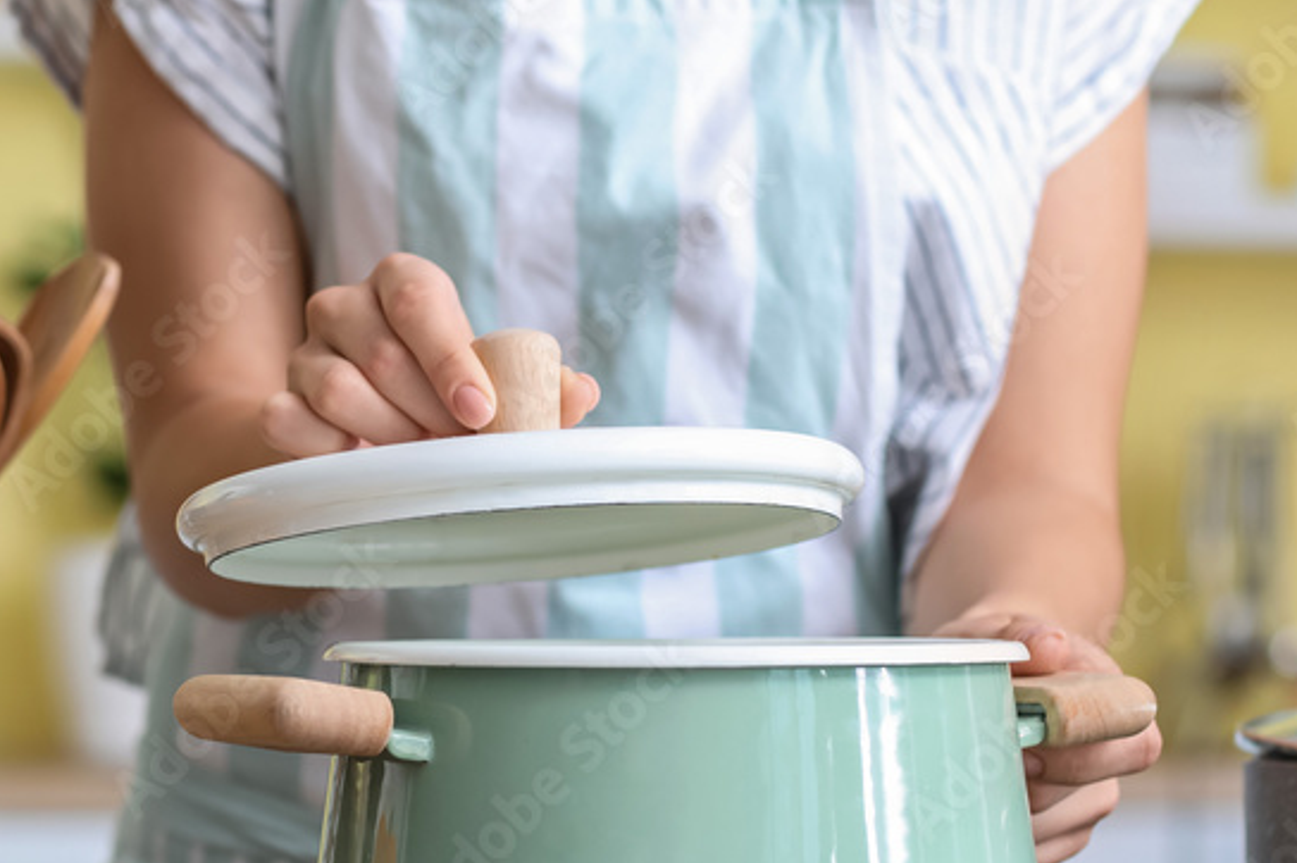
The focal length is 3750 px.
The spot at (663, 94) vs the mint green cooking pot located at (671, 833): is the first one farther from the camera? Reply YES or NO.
YES
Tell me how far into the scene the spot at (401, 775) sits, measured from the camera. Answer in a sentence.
It's about 1.14 m away.
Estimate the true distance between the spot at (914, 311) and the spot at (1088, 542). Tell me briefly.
Estimated: 0.15 m.
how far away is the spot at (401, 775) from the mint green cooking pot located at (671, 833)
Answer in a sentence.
It's about 0.09 m.
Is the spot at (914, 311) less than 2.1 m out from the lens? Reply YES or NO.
YES
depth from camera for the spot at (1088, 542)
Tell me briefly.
Maybe 1.51 m.
